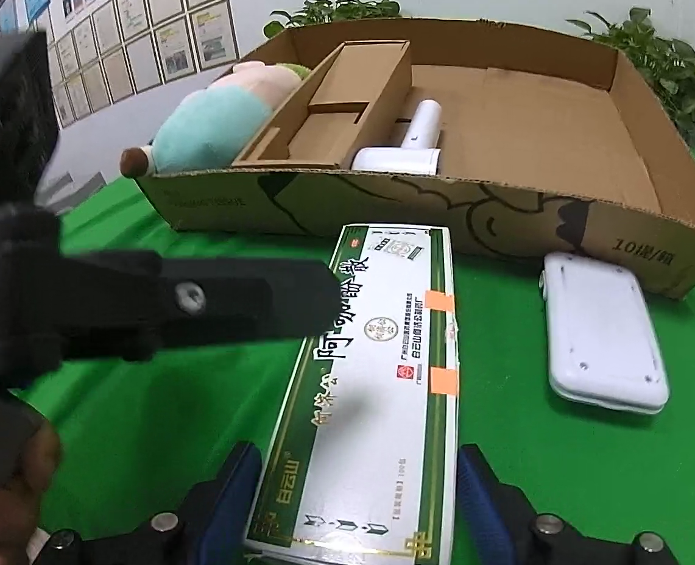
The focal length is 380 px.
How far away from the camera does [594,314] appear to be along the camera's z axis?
15.9 centimetres

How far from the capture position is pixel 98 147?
1943mm

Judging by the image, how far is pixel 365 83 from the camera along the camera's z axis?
326mm

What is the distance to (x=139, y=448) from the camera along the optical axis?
0.154 m

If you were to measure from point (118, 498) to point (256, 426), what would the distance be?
8.1 cm

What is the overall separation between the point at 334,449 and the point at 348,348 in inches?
1.61

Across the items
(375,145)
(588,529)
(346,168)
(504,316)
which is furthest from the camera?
(375,145)

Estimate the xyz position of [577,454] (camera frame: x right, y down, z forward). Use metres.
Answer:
(0.101, 0.071, 0.127)

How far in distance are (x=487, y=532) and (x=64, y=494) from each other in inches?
7.96

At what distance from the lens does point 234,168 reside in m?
0.241

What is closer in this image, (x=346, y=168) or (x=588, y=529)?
(x=588, y=529)

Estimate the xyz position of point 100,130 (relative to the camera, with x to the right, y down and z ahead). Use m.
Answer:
(-1.535, -1.035, 1.857)

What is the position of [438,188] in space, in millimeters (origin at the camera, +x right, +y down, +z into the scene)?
(49, -53, 199)

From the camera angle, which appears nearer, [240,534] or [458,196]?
[240,534]

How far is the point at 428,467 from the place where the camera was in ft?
0.325

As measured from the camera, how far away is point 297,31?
17.72 inches

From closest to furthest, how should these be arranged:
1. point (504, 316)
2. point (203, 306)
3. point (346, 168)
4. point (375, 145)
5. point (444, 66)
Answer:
point (203, 306) < point (504, 316) < point (346, 168) < point (375, 145) < point (444, 66)

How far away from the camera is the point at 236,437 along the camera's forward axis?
0.505ft

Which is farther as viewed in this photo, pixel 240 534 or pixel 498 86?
pixel 498 86

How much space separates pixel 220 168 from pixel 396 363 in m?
0.202

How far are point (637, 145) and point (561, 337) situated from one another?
0.296 m

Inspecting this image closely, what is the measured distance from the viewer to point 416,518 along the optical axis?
0.286 ft

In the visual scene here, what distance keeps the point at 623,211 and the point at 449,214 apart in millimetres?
103
